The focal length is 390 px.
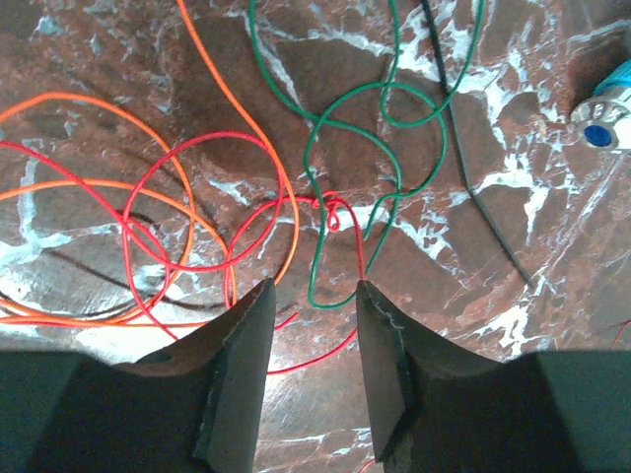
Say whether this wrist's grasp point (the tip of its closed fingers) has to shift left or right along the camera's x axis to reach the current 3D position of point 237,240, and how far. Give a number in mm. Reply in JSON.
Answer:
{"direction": "left", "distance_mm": 31}

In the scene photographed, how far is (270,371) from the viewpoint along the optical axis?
0.724 ft

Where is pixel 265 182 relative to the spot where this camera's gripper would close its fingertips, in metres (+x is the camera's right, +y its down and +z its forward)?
(-0.017, -0.043, 0.026)

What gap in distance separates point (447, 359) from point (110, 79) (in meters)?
0.143

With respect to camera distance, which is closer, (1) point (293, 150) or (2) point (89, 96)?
(2) point (89, 96)

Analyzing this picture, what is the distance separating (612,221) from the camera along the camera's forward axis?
11.37 inches

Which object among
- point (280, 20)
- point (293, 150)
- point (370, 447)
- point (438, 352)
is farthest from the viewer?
point (370, 447)

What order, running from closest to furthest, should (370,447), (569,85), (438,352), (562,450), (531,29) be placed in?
1. (562,450)
2. (438,352)
3. (531,29)
4. (569,85)
5. (370,447)

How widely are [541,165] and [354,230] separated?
0.130 metres

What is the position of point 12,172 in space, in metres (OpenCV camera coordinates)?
(-0.110, -0.023, 0.138)

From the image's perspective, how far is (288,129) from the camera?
0.555 ft

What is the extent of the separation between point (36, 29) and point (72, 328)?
118mm

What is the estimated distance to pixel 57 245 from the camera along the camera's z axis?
0.153 m

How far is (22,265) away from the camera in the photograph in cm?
15.1

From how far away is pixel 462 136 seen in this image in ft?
0.674

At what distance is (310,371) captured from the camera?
234 millimetres

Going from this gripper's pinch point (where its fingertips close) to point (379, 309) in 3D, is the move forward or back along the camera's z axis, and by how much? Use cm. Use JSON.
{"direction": "back", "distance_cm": 4.1}

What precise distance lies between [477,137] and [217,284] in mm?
158

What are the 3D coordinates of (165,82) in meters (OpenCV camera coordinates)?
(-0.057, -0.059, 0.144)

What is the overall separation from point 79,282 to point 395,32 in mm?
174

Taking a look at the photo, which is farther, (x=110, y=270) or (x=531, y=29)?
(x=531, y=29)

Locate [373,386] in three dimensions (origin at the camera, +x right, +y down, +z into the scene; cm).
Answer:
(1.6, 4.1, 10.7)

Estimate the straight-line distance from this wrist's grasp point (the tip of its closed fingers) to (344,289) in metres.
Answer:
0.072

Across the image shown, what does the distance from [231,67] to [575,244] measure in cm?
27.1

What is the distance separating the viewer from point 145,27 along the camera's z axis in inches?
5.32

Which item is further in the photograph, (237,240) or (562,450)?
(237,240)

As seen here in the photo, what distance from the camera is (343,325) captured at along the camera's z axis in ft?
0.750
